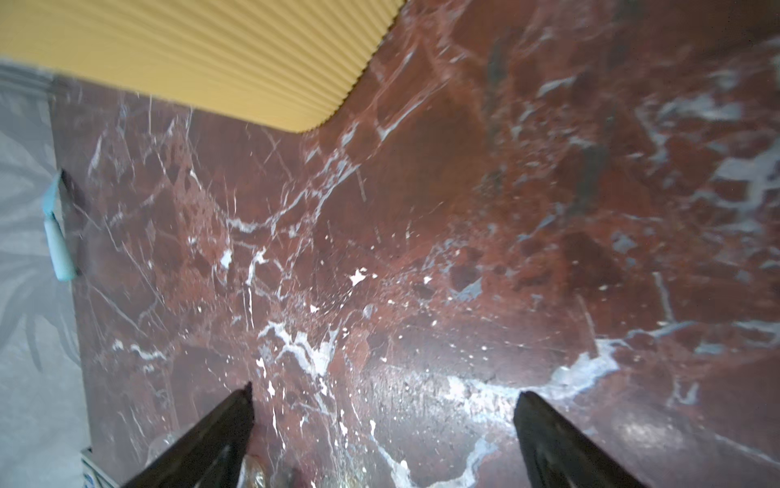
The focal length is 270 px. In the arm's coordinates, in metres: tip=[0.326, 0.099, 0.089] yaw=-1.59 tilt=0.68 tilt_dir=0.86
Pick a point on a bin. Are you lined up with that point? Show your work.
Bin: pixel (202, 55)
Spot straight below the gripper: (447, 331)
Error right in the picture: about -0.080 m
Error up in the picture: about 0.126 m
Picture right, in the arm's axes = (cos(yaw), sin(yaw)) = (cos(-1.59), sin(-1.59)) = (-0.019, -1.000)
Picture up, in the arm's axes = (-sin(yaw), cos(yaw)) = (1.000, -0.019)
Move = error right * picture right + error up * picture up = -0.080 * (-0.019, -1.000) + 0.126 * (1.000, -0.019) = (0.128, 0.078) m
Goal = tip + move = (0.326, 0.099) + (0.128, 0.078) = (0.454, 0.177) m
Distance to move = sqrt(0.128^2 + 0.078^2) = 0.150 m
Lined up (within 0.02 m)? 0.150 >= 0.02, so no
